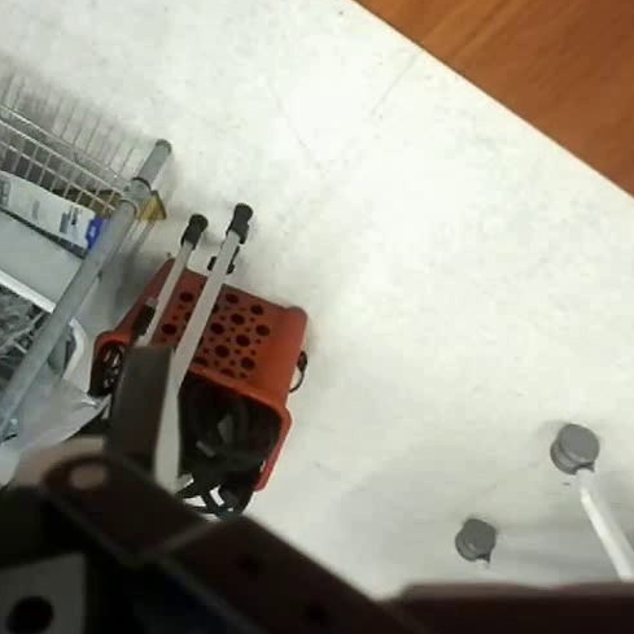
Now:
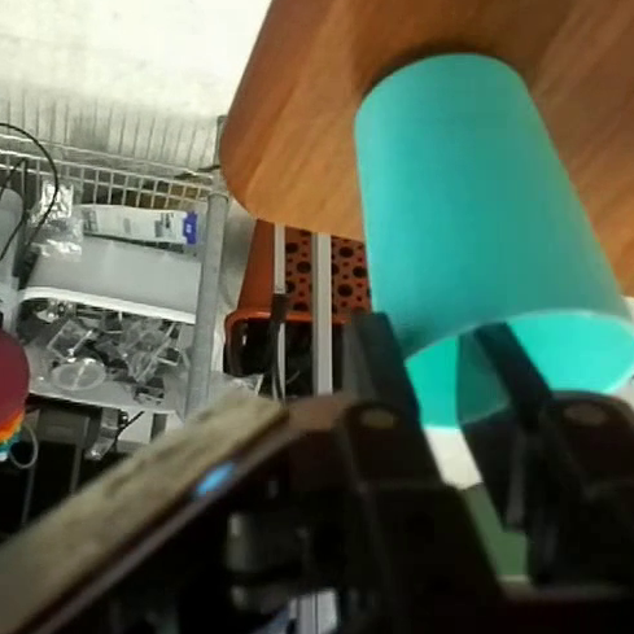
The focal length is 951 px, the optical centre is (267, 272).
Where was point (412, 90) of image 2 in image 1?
out of view
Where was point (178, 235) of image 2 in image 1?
[80, 236]
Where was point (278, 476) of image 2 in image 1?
on the gripper
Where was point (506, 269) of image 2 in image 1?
out of view
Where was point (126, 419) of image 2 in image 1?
out of view
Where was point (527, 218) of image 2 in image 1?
out of view
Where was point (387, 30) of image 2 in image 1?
out of view
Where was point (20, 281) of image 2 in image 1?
out of view
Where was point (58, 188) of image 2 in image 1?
out of view
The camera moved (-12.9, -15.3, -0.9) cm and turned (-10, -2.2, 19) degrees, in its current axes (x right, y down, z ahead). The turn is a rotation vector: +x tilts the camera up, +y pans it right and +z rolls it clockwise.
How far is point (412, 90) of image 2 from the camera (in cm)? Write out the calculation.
In image 1: out of view, so can't triangulate
Estimated depth ≈ 19.5 cm
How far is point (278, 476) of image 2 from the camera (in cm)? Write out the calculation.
In image 1: it moves with the camera, so can't triangulate
Estimated depth ≈ 11.9 cm
